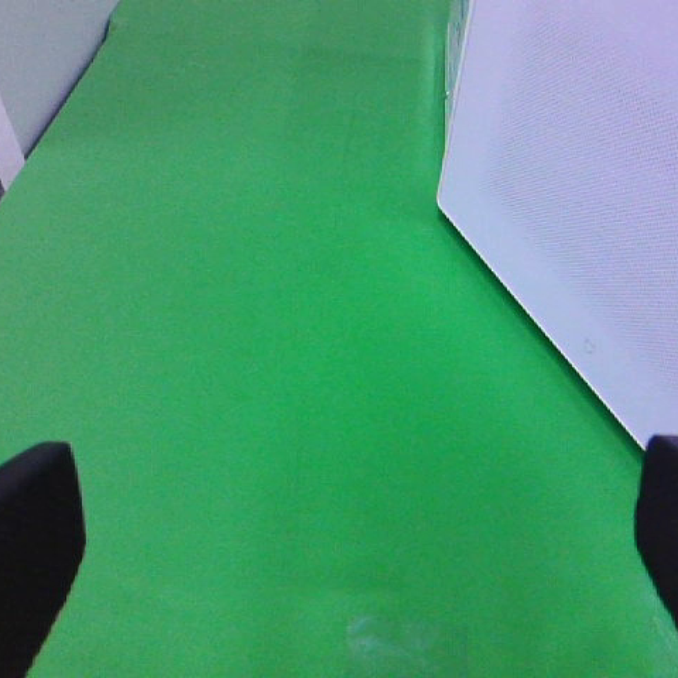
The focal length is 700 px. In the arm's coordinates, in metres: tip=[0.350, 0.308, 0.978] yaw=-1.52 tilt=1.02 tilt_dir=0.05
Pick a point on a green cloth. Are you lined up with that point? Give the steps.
Green cloth: pixel (269, 355)
Where the gripper would land if lowered vertically: below the picture
Offset right in the picture ≈ -0.055 m
Offset up in the picture ≈ 0.210 m
Picture right, in the arm's axes = (cos(yaw), sin(yaw)) = (cos(-1.52), sin(-1.52)) = (0.051, -0.999)
Picture up, in the arm's axes = (-sin(yaw), cos(yaw)) = (0.999, 0.051)
Move = offset right × picture right + offset up × picture up = -0.055 × (0.051, -0.999) + 0.210 × (0.999, 0.051) = (0.207, 0.066) m
Target = tip + move = (0.350, 0.308) + (0.207, 0.066) = (0.557, 0.374) m
Length of the move = √(0.207² + 0.066²) = 0.217 m
Lined up (within 0.02 m)? 0.217 ≥ 0.02, so no
